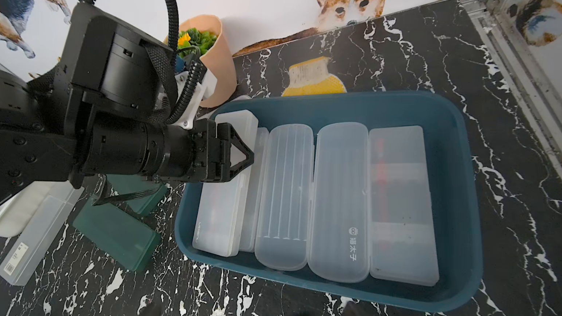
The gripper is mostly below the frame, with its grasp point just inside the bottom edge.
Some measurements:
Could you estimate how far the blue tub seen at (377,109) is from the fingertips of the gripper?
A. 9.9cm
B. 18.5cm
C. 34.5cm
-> C
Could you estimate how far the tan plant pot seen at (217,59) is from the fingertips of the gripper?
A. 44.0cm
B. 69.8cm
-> A
